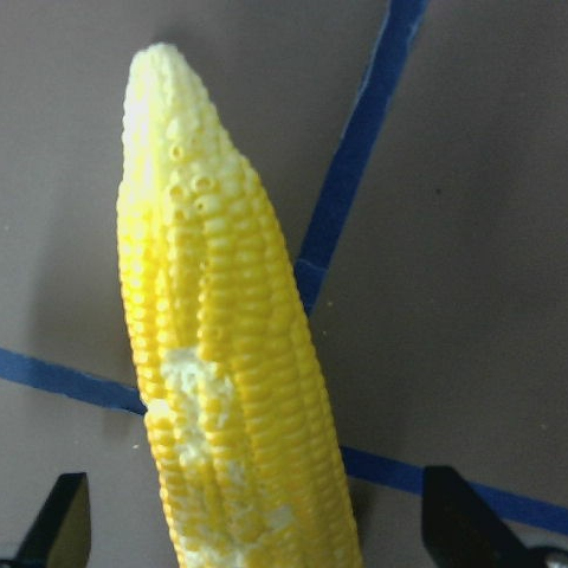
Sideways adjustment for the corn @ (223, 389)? left 9 millimetres
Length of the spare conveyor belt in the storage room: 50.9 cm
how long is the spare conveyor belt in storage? The spare conveyor belt is 50.9 cm long.
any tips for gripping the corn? Grip gently across its narrow width
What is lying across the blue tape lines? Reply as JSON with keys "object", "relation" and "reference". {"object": "corn cob", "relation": "on", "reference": "blue tape"}
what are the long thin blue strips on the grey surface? Strips of blue tape
